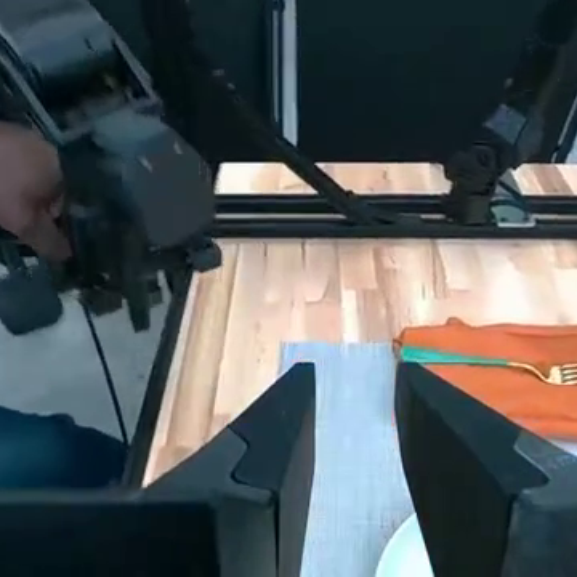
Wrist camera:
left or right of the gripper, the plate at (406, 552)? right
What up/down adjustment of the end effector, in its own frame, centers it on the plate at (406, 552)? down by 27.8 centimetres
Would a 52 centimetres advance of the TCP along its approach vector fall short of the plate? no
